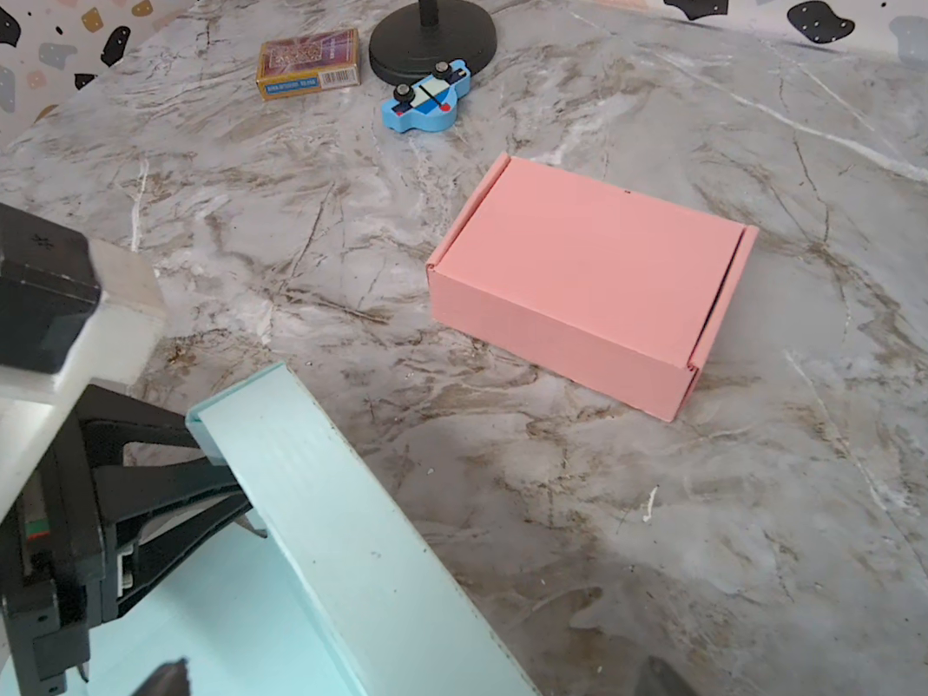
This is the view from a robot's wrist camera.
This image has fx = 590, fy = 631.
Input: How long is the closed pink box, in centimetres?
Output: 15.5 cm.
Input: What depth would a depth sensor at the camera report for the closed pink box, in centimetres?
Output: 31.1 cm.
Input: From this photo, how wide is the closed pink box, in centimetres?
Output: 11.0 cm.
